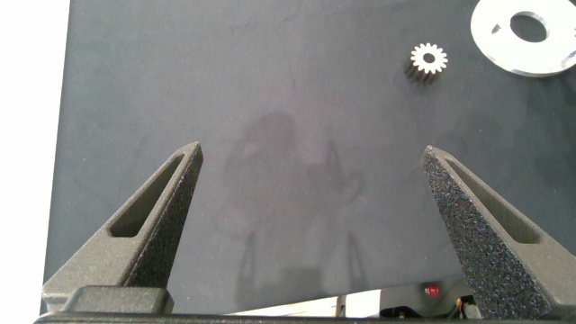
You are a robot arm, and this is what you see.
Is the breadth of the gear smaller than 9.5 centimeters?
Yes
